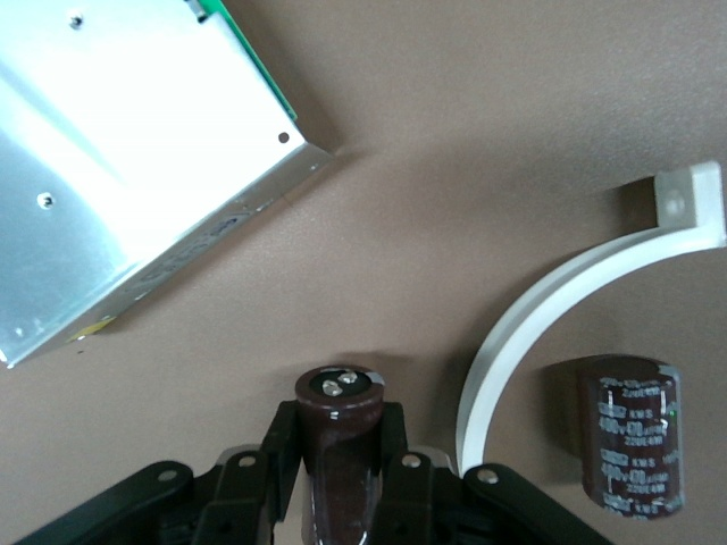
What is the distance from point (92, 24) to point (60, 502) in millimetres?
203

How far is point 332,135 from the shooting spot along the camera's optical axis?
16.1 cm

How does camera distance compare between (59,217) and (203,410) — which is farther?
(203,410)

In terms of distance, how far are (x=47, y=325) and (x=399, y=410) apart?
0.122 meters

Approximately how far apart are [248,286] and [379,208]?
6.0cm

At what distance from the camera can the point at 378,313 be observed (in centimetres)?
17.0

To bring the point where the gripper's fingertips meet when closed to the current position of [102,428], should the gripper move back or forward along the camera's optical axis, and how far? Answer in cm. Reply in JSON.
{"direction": "forward", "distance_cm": 2.9}

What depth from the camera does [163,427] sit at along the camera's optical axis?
0.621 feet

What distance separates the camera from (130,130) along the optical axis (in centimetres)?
12.9

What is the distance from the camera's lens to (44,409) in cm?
19.5

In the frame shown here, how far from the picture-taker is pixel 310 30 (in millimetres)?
156

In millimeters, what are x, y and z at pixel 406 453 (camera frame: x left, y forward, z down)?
(-11, 122, 49)

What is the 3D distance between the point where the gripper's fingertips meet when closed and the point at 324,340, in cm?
3.9

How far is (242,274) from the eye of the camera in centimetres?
17.3

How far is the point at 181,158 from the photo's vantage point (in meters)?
0.129

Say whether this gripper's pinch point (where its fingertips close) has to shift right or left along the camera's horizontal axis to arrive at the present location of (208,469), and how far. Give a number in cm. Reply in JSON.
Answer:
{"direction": "left", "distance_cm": 5.9}

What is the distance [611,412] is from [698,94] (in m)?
0.109

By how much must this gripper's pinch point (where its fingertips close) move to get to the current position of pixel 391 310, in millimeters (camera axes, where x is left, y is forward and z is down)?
(-20, 5, -50)

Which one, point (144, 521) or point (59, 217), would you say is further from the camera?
point (59, 217)

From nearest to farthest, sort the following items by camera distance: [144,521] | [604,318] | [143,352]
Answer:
[144,521] → [604,318] → [143,352]

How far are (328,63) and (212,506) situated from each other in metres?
0.142

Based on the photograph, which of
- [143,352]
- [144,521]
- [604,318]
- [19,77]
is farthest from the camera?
[143,352]

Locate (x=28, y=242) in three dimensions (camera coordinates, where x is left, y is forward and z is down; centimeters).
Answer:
(10.8, 14.0, -1.1)

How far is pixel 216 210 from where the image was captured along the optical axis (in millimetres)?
131

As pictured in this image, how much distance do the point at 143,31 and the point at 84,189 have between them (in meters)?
0.050

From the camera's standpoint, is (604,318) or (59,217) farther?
(604,318)

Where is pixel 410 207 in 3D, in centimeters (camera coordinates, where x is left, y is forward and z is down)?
(-1.6, 16.2, -2.6)
